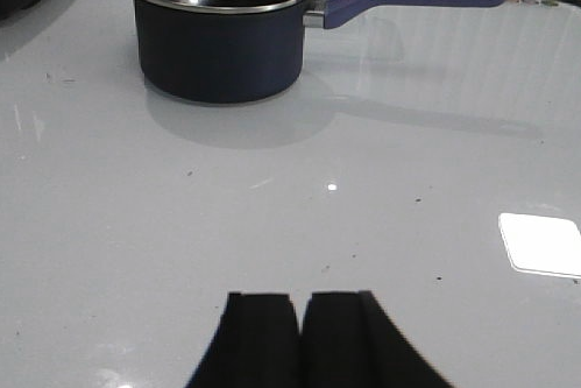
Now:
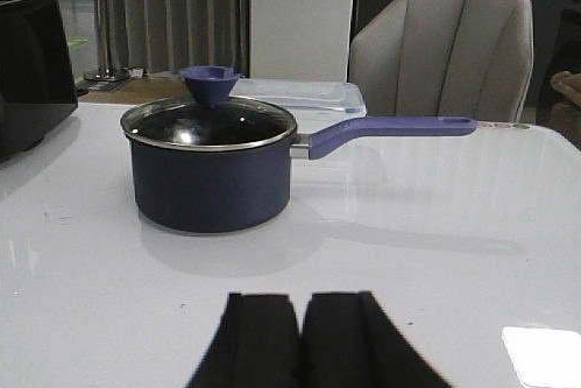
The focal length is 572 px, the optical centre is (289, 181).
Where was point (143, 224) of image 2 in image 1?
[149, 91]
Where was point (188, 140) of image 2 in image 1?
[195, 0]
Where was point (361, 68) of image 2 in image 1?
out of view
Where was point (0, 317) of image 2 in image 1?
[7, 177]
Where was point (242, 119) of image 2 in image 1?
out of view
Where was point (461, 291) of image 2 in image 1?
[471, 171]
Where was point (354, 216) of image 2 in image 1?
[367, 91]
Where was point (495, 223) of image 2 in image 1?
[512, 103]
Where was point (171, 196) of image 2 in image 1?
[178, 62]
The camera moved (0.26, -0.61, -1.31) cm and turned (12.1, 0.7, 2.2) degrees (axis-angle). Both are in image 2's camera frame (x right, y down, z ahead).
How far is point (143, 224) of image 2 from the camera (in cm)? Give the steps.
In image 1: (149, 91)
Lens distortion: small
With the camera's turn undone = (149, 91) rotated by (-12.1, -0.7, -2.2) degrees = (142, 218)
Parallax in y = 218 − 224 = -6 px, too small to triangulate
Depth by eye ≈ 56.1 cm
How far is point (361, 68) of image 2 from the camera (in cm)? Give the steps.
In image 1: out of view, so can't triangulate
Depth by eye ≈ 159.7 cm
